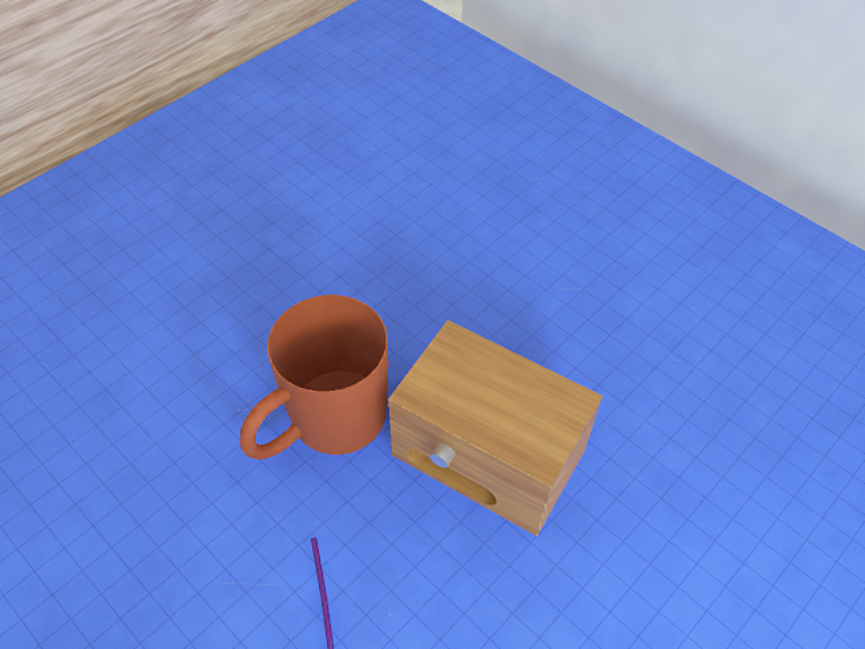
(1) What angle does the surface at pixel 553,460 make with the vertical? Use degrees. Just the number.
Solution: 90
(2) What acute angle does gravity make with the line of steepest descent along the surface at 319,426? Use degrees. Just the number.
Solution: 3
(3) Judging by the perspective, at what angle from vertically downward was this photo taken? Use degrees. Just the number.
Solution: 37
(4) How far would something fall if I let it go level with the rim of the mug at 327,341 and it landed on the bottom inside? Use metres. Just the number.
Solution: 0.086
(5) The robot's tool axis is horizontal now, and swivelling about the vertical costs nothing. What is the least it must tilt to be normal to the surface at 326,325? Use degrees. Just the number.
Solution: 2
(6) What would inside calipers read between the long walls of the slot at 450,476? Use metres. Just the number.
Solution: 0.023
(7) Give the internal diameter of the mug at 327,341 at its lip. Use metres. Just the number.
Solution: 0.075
